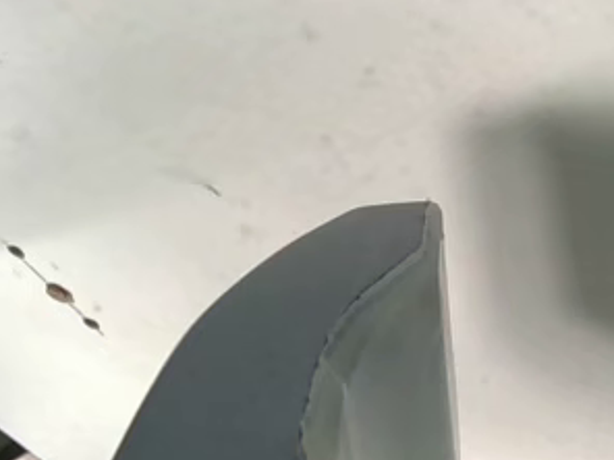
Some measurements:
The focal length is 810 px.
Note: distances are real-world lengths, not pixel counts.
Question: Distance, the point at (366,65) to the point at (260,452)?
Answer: Somewhere around 0.108 m.

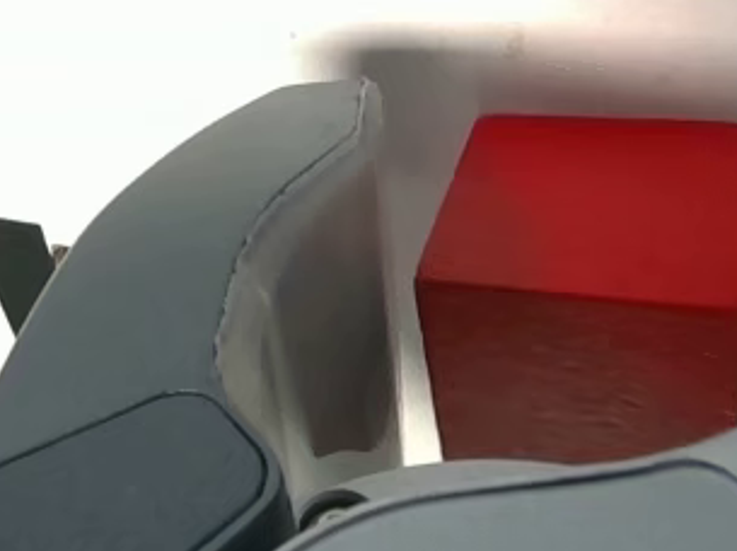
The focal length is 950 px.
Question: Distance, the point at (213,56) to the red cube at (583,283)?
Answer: Somewhere around 0.075 m.

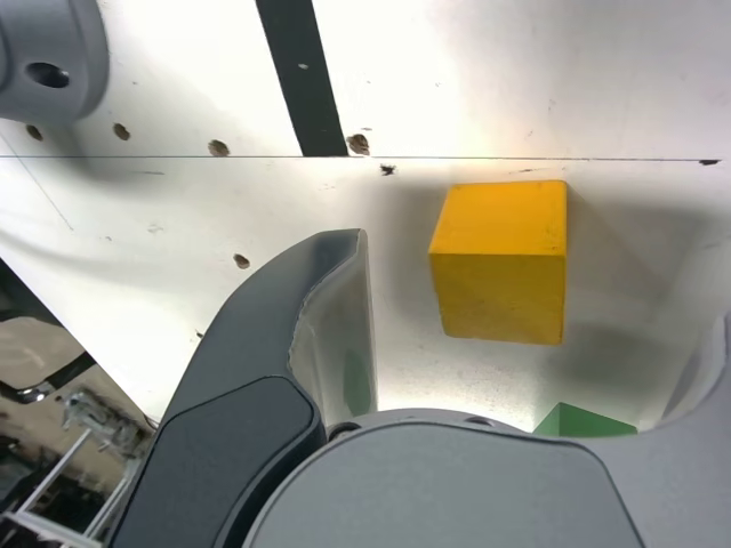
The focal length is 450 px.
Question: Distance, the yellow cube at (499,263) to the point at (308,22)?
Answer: Somewhere around 0.098 m.

